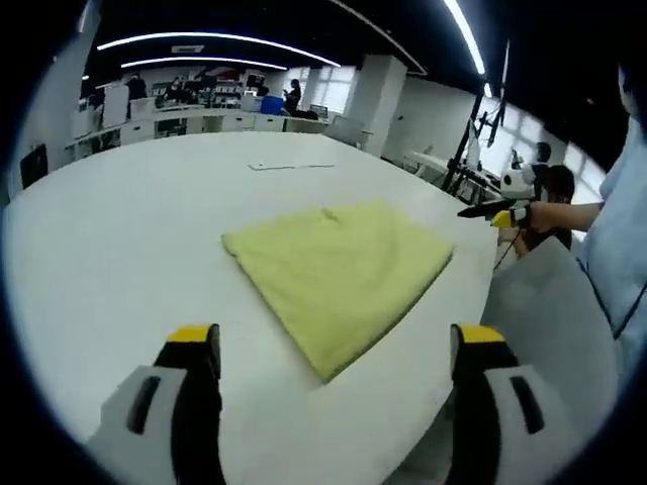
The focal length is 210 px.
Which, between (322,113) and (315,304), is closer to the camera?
(315,304)

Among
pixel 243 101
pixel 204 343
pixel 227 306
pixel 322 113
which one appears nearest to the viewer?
pixel 204 343

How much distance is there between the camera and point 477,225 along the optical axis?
588mm

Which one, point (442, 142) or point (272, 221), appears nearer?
point (272, 221)

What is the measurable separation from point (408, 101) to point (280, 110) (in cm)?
350.5

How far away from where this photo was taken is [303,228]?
0.330 m

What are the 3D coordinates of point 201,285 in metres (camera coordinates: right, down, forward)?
(-0.147, 0.052, 0.203)

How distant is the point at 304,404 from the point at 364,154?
42.10 inches

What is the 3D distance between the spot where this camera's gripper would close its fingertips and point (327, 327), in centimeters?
8.6

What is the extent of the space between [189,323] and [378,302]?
0.212m

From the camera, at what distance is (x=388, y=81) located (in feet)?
10.963

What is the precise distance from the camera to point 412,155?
2325 millimetres

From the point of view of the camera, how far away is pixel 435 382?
0.165 metres

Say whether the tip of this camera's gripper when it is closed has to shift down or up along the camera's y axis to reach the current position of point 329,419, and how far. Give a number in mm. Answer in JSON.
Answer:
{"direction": "down", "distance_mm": 95}

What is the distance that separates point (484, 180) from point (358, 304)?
3.006 feet

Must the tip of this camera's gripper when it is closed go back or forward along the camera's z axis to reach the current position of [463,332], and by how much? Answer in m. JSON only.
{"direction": "back", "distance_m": 0.034}

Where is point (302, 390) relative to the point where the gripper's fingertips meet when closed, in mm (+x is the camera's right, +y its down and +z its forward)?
(-22, 76, 20)

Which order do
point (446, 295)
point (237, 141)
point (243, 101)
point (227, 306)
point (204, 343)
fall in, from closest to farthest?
point (204, 343) → point (227, 306) → point (446, 295) → point (237, 141) → point (243, 101)

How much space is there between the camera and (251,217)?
0.328 meters

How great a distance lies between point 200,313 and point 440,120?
205.47 inches

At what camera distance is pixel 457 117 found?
3541 millimetres

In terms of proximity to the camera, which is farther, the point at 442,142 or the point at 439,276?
the point at 442,142

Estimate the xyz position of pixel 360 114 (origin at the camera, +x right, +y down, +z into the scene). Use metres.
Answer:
(0.582, -2.595, 3.907)

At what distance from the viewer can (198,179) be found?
40.3 centimetres

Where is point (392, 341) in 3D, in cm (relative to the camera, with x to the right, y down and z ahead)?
(6.4, 11.0, 20.4)

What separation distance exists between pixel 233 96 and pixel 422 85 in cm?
488.8

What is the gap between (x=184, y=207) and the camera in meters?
0.308
